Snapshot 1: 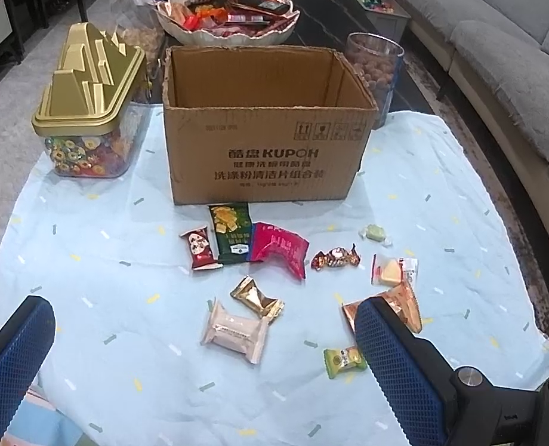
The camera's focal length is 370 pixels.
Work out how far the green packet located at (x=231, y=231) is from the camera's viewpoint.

17.0 inches

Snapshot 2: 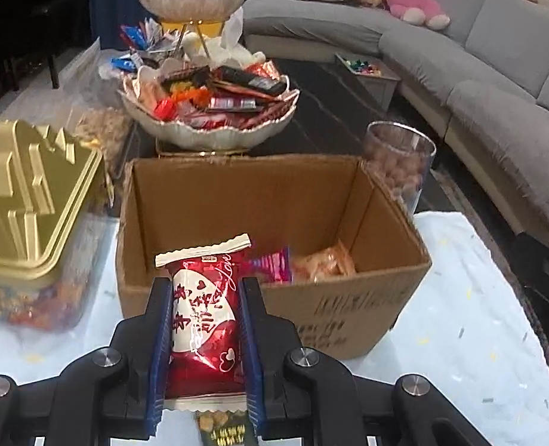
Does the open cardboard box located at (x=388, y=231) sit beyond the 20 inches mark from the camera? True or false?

false

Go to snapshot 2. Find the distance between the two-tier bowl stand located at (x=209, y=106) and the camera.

19.7 inches

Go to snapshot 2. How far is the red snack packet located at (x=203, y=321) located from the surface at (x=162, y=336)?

0.8 inches

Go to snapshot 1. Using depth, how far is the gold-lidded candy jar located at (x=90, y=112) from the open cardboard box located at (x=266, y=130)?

8.7 inches

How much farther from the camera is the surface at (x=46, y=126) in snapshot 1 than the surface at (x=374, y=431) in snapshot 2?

12.5 inches

